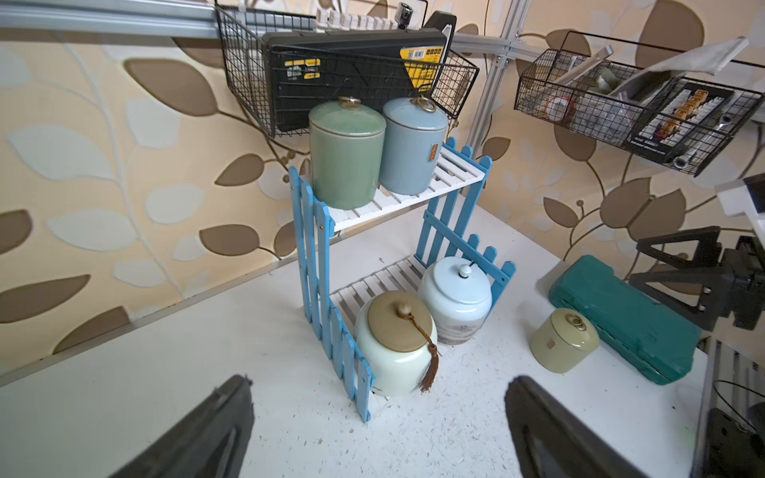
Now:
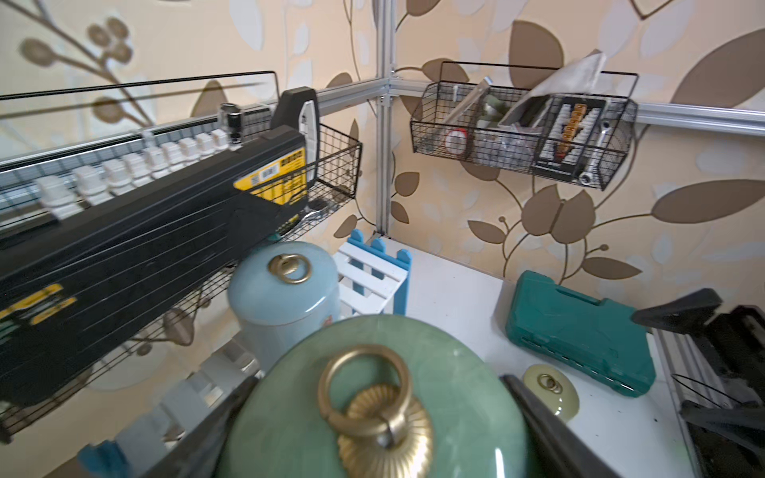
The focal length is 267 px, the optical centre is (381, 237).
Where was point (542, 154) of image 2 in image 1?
[641, 132]
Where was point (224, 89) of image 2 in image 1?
[388, 7]
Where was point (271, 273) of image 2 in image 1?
[412, 103]
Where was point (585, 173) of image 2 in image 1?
[681, 157]
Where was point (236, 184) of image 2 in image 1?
[401, 51]
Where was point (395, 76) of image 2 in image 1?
[517, 40]
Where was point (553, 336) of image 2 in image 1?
[594, 305]
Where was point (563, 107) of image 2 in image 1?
[682, 92]
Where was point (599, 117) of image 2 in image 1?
[719, 107]
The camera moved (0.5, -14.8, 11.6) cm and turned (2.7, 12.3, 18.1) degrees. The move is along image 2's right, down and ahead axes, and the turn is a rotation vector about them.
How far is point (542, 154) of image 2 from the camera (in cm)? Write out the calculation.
Same point in image 1: (641, 132)
Lens distortion: small
Without the rotation = (641, 132) rotated by (-2.7, -12.3, -18.1) degrees = (511, 105)
Parallax in y = 105 - 154 = -49 px
Pixels from centre = 105 - 237 = -132 px
Depth = (focal length * move down - pixels from centre * move ahead) / parallax = (267 * (-14.8) - (-132) * 11.6) / (-49) = (-3951.6 - (-1531.2)) / (-49) = -2420.4 / (-49) = 49.4 cm
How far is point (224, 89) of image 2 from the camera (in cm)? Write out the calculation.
Same point in image 1: (388, 7)
Lens distortion: small, but non-square pixels can throw off triangulation
Depth by eye ≈ 35.8 cm
